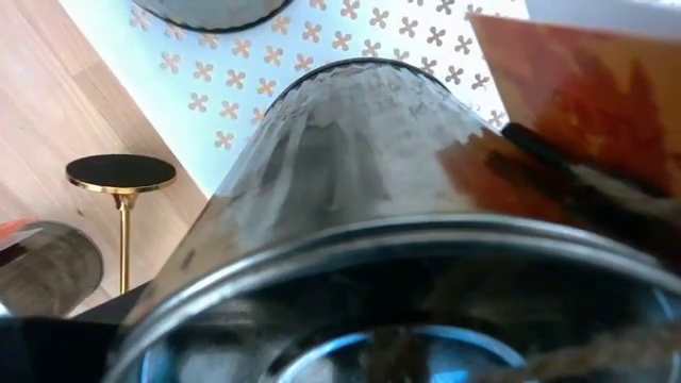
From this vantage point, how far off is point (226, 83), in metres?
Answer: 0.125
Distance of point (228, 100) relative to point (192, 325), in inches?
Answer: 3.8
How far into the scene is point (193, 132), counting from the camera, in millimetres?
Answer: 128
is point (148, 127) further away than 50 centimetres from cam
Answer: No.
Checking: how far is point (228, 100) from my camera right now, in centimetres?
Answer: 12.7
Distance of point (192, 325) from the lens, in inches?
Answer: 1.9
